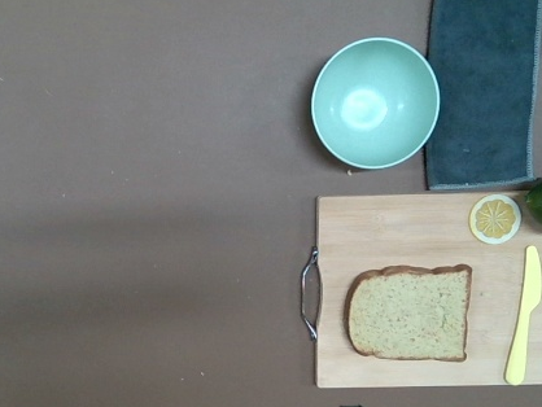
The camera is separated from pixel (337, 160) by 23 inches.
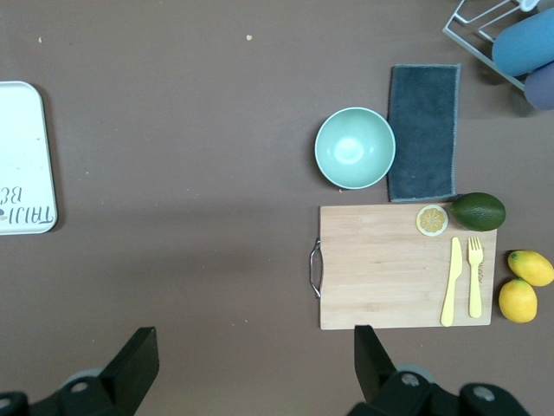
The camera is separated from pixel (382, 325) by 25 inches.
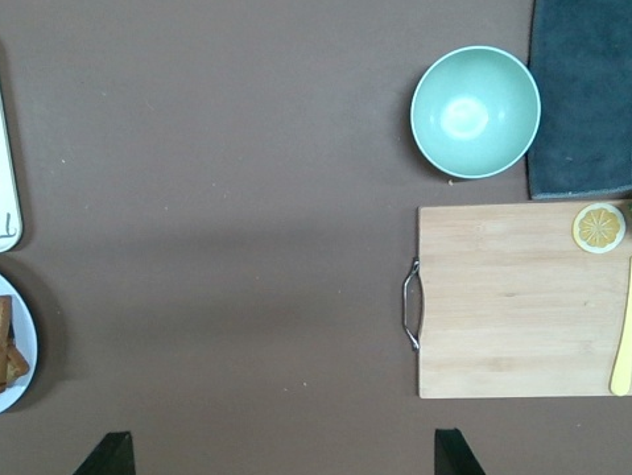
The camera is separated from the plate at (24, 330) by 24 inches.
